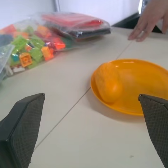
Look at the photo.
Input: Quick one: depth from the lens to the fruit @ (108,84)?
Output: 28.5 cm
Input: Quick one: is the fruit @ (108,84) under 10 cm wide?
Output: yes
